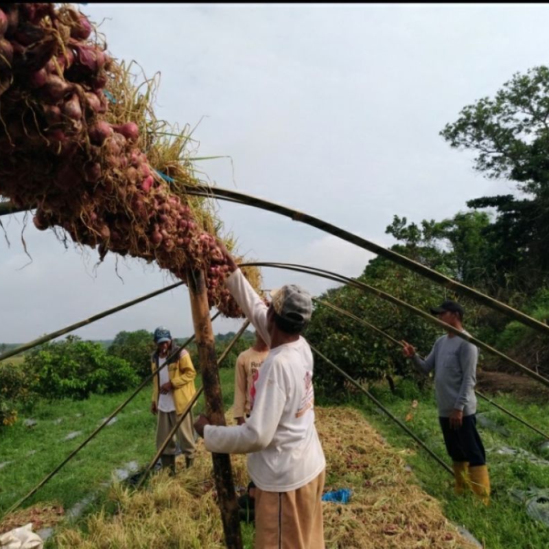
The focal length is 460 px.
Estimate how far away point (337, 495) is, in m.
3.998
